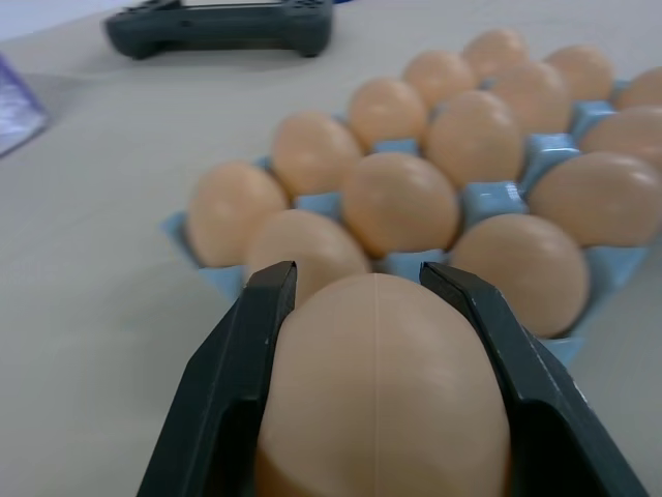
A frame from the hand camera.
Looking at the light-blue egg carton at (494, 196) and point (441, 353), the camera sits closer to point (441, 353).
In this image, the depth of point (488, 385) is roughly 62mm.
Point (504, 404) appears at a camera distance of 62mm.
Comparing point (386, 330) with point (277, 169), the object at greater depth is point (277, 169).
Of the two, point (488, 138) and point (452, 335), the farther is point (488, 138).
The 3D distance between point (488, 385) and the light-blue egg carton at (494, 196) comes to 114mm.
